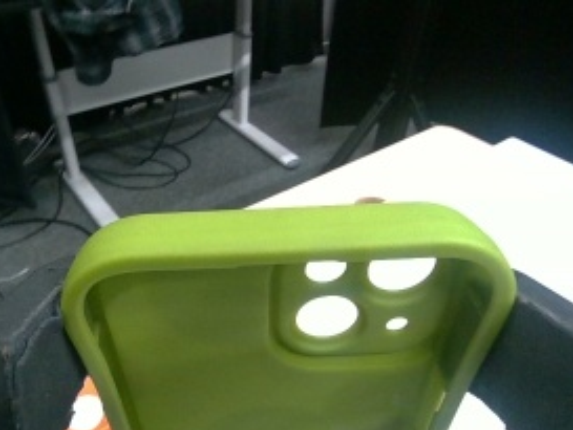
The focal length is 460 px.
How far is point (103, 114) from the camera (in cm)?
197.4
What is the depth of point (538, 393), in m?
0.07
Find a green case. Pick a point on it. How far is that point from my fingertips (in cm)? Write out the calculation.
Where the fingertips would meet: at (274, 277), depth ≈ 11.2 cm
Green case: at (273, 407), depth ≈ 9.8 cm
Ahead = object depth - fingertip depth = 9.8 - 11.2 = -1.4 cm
Right of the fingertips ≈ -0.1 cm
Down from the fingertips ≈ 2.8 cm
Straight-line distance = sqrt(ahead^2 + right^2 + down^2) = sqrt((-1.4)^2 + (-0.1)^2 + 2.8^2) = 3.1 cm
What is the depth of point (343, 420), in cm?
10.1
